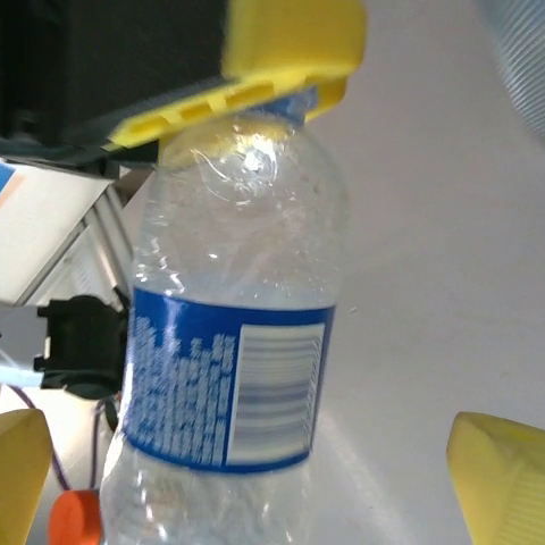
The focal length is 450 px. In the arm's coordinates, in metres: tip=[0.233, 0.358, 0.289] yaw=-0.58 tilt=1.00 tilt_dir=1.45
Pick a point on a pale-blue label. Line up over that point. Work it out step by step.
Pale-blue label: pixel (224, 380)
Going straight down, the gripper lands at: (284, 434)
Offset right in the picture: about -0.006 m
Offset up in the picture: about 0.011 m
Picture right, in the arm's axes = (cos(yaw), sin(yaw)) = (cos(-0.58), sin(-0.58)) = (0.836, -0.548)
Picture up, in the arm's axes = (-sin(yaw), cos(yaw)) = (0.548, 0.836)
Move = offset right * picture right + offset up * picture up = -0.006 * (0.836, -0.548) + 0.011 * (0.548, 0.836) = (0.001, 0.012) m
Target = tip + move = (0.233, 0.358) + (0.001, 0.012) = (0.234, 0.370) m
Length of the move = sqrt(0.001^2 + 0.012^2) = 0.012 m
Lined up before the move (within 0.02 m)? 0.012 < 0.02, so yes
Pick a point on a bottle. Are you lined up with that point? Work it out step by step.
Bottle: pixel (239, 260)
Going straight down, the gripper lands at: (284, 434)
Offset right in the picture: about 0.001 m
Offset up in the picture: about 0.037 m
Picture right, in the arm's axes = (cos(yaw), sin(yaw)) = (cos(-0.58), sin(-0.58)) = (0.836, -0.548)
Picture up, in the arm's axes = (-sin(yaw), cos(yaw)) = (0.548, 0.836)
Move = offset right * picture right + offset up * picture up = 0.001 * (0.836, -0.548) + 0.037 * (0.548, 0.836) = (0.021, 0.030) m
Target = tip + move = (0.233, 0.358) + (0.021, 0.030) = (0.254, 0.388) m
Length of the move = sqrt(0.021^2 + 0.030^2) = 0.037 m
Lined up (within 0.02 m)? 0.037 >= 0.02, so no
